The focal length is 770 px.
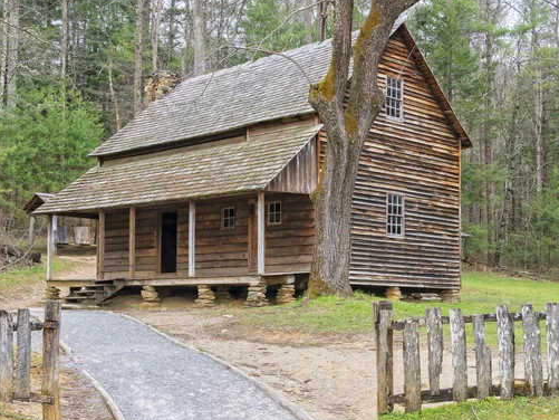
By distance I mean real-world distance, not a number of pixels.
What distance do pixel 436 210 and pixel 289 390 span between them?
15234mm

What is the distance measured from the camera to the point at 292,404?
8.78m

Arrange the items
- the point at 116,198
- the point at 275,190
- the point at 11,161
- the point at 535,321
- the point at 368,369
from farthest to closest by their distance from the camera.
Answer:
the point at 11,161
the point at 116,198
the point at 275,190
the point at 368,369
the point at 535,321

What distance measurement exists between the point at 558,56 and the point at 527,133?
220 inches

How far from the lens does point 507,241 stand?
44.6 meters

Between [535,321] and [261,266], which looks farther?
[261,266]

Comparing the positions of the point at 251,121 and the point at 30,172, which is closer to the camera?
the point at 251,121

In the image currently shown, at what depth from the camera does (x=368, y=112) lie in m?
18.1

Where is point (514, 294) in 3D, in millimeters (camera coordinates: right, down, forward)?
(8595, 3076, 27908)

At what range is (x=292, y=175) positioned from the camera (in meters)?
20.0

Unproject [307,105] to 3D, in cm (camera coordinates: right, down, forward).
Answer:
(78, -293, 2155)

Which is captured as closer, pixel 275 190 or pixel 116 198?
pixel 275 190

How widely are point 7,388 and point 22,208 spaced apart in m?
28.2

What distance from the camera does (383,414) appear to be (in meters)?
8.11

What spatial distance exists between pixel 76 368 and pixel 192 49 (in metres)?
43.0

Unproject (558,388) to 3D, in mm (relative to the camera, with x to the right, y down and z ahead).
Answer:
(3074, 1962, 8417)

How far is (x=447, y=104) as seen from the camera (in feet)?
80.3

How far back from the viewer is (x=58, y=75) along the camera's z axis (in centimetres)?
4464

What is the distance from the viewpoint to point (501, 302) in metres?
24.1

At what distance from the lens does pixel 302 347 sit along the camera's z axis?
13873 mm

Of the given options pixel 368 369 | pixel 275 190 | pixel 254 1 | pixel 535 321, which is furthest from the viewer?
pixel 254 1

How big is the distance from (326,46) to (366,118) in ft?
25.7

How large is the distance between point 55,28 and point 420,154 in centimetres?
3200
